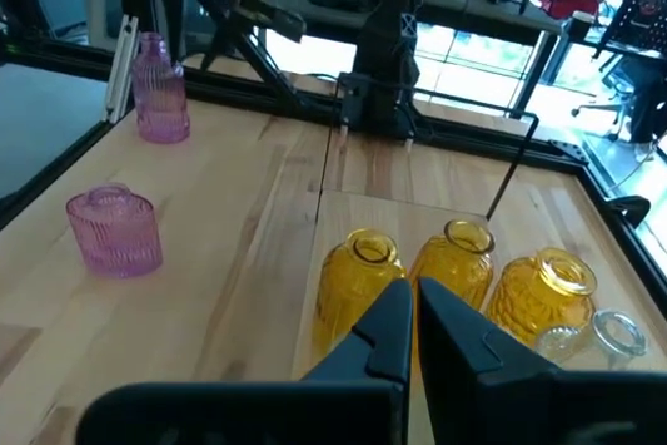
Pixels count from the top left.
The vector from the small amber vase at pixel 362,265 to the ribbed pink vase at pixel 159,85 has a length of 409 millimeters.
Of the small amber vase at pixel 362,265 and the ribbed pink vase at pixel 159,85, the one in front from the camera's view is the small amber vase.
The true width of the ribbed pink vase at pixel 159,85 is 61 millimeters.
Based on the photo, the length of the ribbed pink vase at pixel 159,85 is estimated at 137 millimeters.
